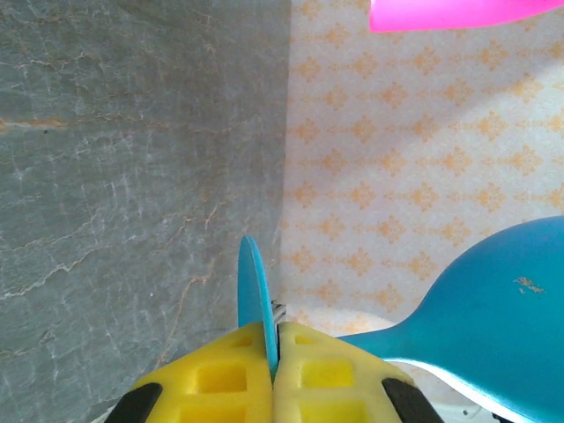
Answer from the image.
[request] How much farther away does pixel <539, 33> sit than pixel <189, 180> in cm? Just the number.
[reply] 32.4
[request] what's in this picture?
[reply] A yellow gripper is at a blue goblet-shaped object, with part of a pink object at the top right and a grey stone-look surface beside a patterned one.
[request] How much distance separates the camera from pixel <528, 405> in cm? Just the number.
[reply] 9.9
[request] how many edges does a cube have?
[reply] A cube has 12 edges.
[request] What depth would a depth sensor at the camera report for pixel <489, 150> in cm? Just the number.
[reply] 68.3
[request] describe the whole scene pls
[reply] The left side is a grey, veined stone-look surface, and the right side is a pale surface with a repeating orange floral pattern. Yellow gripper fingers reach in from the bottom around the thin disc end of a blue goblet-shaped object, whose rounded part extends to the right and has a small scuff. Part of a bright pink object shows at the top right.
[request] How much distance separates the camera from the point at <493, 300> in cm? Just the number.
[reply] 10.4
